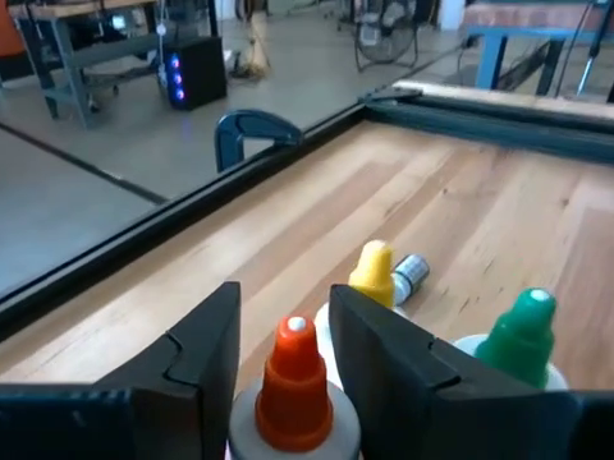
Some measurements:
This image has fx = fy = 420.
### Under 3 centimeters from my fingertips to the green-capped bottle?
No

